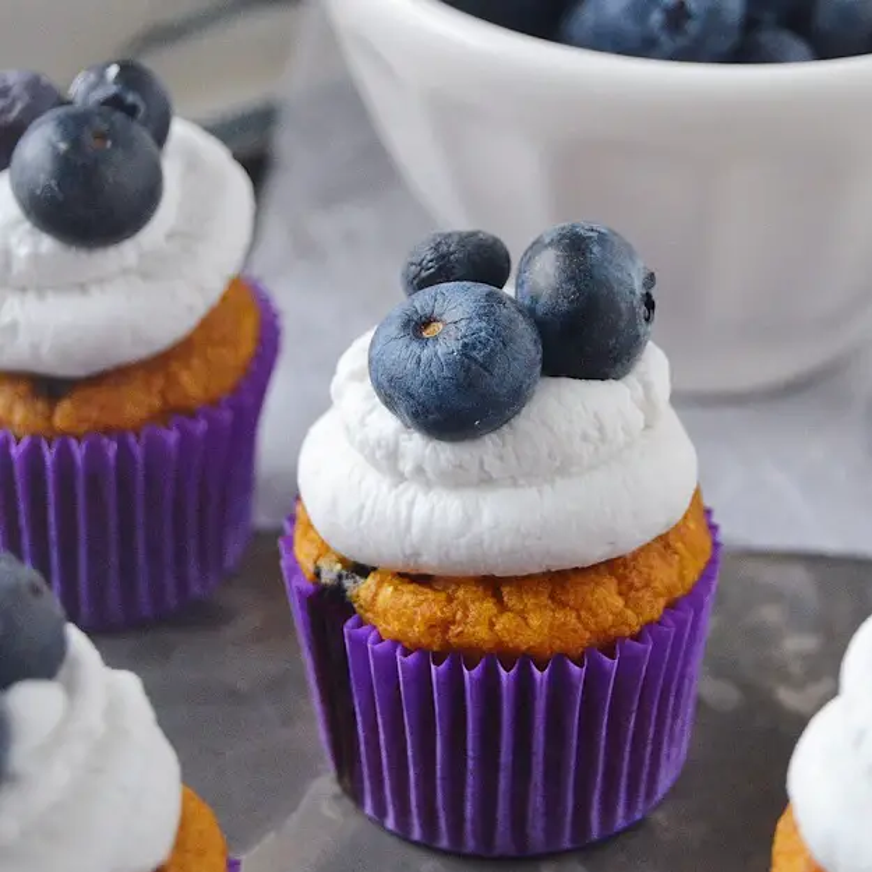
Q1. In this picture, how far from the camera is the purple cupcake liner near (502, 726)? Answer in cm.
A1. 23.9 cm.

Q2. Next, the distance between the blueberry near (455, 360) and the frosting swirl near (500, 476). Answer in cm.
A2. 1.4 cm.

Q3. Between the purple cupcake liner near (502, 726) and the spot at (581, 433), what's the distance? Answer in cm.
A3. 3.3 cm.

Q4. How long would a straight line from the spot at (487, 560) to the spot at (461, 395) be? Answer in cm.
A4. 1.8 cm.

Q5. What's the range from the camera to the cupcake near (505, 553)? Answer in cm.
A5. 22.8 cm.

